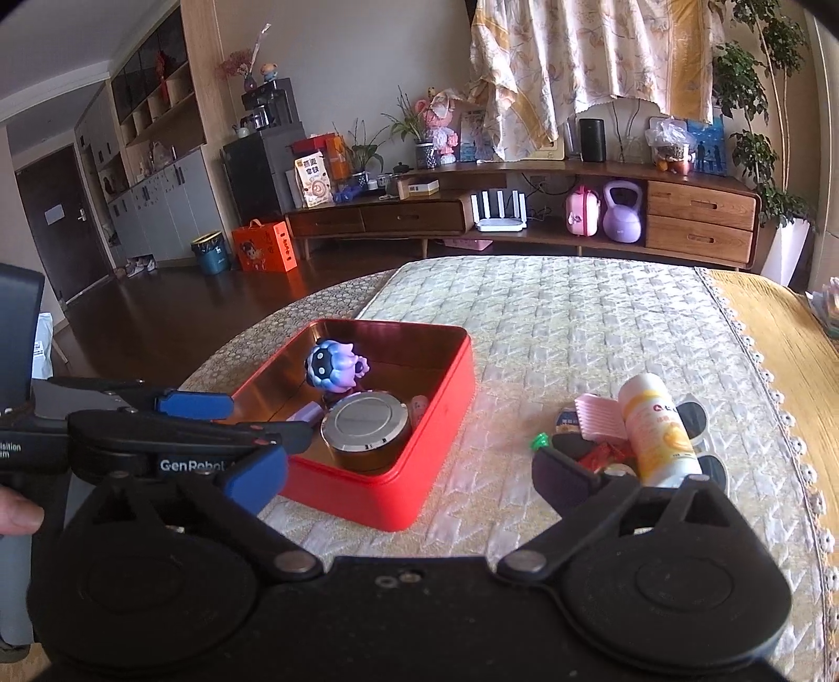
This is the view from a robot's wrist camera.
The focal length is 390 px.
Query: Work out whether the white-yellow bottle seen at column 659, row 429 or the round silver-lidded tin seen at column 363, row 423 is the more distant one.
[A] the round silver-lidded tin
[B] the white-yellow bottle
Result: A
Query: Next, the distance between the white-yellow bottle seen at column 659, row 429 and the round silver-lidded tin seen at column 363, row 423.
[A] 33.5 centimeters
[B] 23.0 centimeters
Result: B
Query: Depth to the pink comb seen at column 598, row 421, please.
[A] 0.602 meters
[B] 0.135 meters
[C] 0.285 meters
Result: C
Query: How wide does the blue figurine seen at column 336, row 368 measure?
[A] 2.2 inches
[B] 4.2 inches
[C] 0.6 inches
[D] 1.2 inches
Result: A
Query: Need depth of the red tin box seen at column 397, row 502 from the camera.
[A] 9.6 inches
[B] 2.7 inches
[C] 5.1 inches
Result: A
